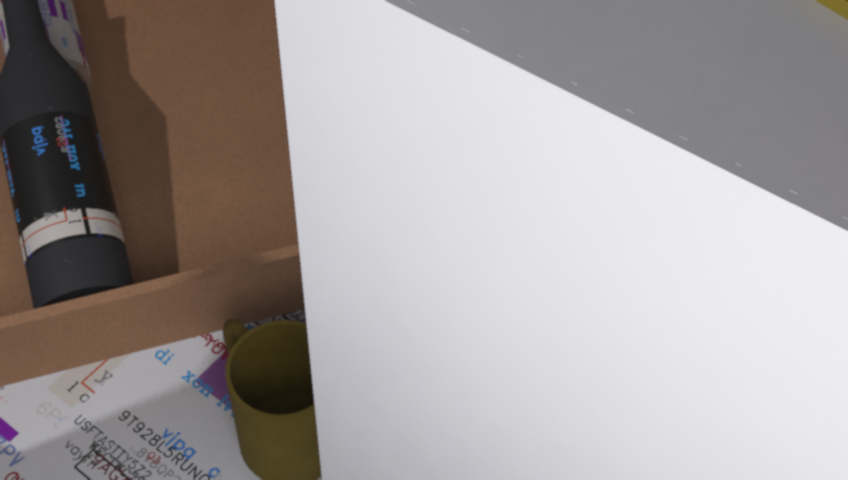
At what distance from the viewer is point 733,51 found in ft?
1.367

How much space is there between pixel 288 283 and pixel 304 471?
0.492ft

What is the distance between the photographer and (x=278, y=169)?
119.0cm

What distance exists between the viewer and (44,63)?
110.9 centimetres

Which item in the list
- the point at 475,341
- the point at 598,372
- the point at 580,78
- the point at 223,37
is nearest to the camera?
the point at 580,78

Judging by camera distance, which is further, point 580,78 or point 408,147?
point 408,147

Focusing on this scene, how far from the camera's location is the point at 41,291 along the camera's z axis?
1.038 m

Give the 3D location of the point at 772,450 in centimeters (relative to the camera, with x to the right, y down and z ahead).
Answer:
(11.7, 7.1, 47.5)

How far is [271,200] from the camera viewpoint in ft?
3.840

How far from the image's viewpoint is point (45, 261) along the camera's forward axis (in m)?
1.041

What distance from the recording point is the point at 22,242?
1.064 metres

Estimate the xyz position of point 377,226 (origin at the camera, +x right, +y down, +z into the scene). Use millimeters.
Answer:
(-17, -5, 525)

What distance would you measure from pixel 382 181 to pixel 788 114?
154mm

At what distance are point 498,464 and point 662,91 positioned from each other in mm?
247

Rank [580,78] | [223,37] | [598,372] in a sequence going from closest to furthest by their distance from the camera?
[580,78], [598,372], [223,37]

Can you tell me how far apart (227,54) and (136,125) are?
0.110 metres

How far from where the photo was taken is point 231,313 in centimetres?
108.6

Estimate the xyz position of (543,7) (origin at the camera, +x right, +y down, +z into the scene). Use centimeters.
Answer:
(3.6, -7.0, 42.6)

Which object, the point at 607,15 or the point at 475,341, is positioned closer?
the point at 607,15

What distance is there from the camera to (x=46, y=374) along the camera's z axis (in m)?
1.074

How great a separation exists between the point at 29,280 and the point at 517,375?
610mm

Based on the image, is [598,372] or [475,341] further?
[475,341]

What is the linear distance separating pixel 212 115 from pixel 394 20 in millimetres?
812
